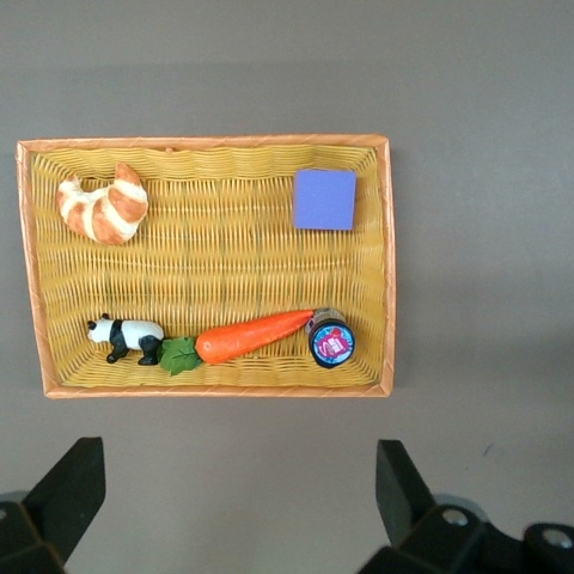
How far must the arm move sideways so the gripper is aligned with the basket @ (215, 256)?
Options: right 2.2 inches | left 2.2 inches
Answer:
left 2.2 inches
Suppose you drive the end effector forward by 40 inches. Would you still come up short of the basket?
Options: No | Yes
Answer:
No
